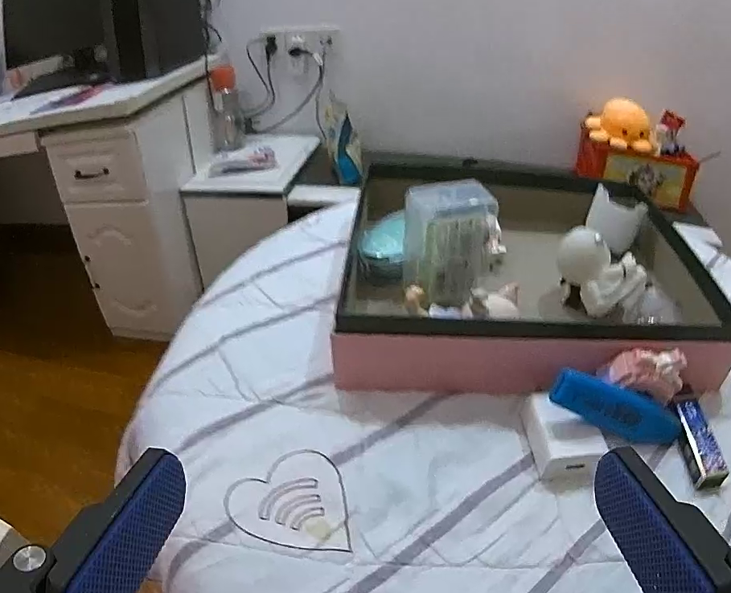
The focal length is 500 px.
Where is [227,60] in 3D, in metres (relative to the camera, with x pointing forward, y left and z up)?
(1.386, 0.434, 0.736)

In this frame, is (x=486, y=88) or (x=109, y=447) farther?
(x=486, y=88)

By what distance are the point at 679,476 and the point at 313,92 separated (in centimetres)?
143.1

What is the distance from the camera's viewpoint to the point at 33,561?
62 millimetres

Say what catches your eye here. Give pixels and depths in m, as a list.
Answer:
- dark slim box [702,442]: 0.248 m
- orange plush toy [626,124]: 1.127 m
- striped cloth [438,583]: 0.207 m
- blue case [614,407]: 0.252 m
- monitor [55,10]: 1.164 m
- pink box [438,361]: 0.296 m

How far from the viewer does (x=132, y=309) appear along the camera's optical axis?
4.413ft

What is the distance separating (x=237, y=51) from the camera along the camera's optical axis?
4.504ft

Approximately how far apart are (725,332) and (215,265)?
131.9cm

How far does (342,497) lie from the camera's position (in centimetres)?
24.8

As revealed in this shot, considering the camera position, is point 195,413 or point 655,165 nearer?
point 195,413

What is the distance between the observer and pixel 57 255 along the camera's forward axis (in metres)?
1.838

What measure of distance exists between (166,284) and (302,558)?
3.862 ft

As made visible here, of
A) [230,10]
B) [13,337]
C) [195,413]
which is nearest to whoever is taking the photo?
[195,413]

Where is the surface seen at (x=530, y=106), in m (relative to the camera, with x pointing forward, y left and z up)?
(1.347, -0.485, 0.570)

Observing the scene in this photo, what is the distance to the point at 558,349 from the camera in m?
0.282

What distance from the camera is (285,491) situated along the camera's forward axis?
0.251 meters

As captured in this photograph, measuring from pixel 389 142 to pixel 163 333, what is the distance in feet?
2.936

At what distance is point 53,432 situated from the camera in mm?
1120
